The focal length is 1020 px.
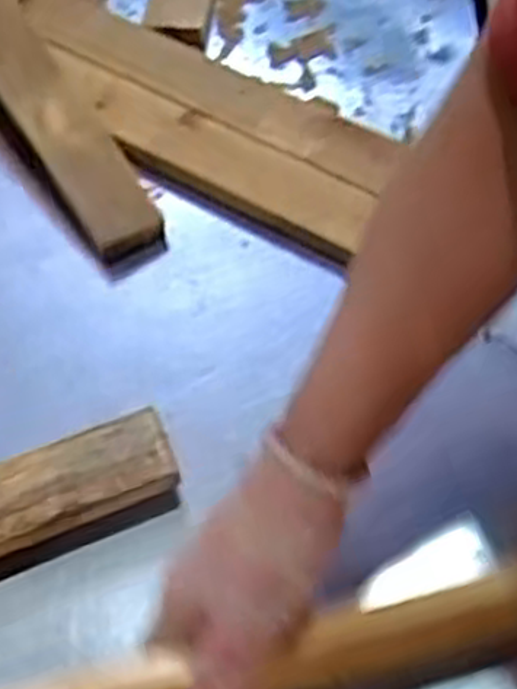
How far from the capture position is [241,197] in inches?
29.45

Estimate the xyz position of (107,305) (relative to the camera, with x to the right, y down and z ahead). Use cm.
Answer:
(-10.6, -2.7, 71.6)

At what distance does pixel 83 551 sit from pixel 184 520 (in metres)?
0.06

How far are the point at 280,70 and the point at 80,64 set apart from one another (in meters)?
0.16

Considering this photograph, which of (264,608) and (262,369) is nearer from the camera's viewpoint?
(264,608)

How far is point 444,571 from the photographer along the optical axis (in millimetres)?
604

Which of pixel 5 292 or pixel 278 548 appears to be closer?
pixel 278 548

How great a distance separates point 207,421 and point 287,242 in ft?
0.50

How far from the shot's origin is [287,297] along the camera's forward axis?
704mm

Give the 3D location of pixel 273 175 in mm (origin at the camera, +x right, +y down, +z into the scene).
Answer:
(11, -121, 743)

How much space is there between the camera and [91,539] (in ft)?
2.02

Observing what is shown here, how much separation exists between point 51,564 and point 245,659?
0.18 m

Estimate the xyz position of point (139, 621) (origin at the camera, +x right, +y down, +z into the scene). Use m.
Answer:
(-0.072, 0.168, 0.610)

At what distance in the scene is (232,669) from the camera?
0.47m

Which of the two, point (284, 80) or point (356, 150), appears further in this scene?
point (284, 80)

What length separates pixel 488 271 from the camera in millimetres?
462

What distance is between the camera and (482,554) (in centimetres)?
60.8

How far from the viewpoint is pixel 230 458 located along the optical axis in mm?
643

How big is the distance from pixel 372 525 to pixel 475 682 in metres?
0.11

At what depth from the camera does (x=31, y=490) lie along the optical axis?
1.974 ft

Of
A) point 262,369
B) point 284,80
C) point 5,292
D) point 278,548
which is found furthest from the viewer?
point 284,80

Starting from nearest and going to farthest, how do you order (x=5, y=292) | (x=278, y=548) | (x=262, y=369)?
(x=278, y=548)
(x=262, y=369)
(x=5, y=292)

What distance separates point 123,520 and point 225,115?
0.34m
